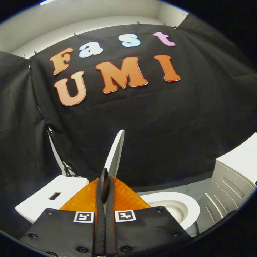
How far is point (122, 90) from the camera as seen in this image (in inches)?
38.39

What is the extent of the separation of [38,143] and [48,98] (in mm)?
573

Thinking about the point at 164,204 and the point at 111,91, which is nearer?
the point at 164,204

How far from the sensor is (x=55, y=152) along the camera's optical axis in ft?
3.684

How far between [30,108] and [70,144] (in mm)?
661

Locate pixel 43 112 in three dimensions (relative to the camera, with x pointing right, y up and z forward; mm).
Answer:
(-923, 217, 1027)

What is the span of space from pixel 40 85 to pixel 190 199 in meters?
1.683

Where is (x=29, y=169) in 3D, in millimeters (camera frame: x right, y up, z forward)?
(-824, -405, 676)

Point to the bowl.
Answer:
(176, 207)

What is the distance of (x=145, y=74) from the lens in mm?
931

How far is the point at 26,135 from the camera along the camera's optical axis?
0.762 metres

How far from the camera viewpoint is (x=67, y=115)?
109.0 cm

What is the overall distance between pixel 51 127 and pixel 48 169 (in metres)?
0.541

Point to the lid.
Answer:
(116, 153)

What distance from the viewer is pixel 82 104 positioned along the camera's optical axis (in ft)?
3.399

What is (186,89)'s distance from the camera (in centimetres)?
95.2

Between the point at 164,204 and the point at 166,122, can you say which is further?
the point at 166,122

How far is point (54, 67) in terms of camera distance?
36.11 inches
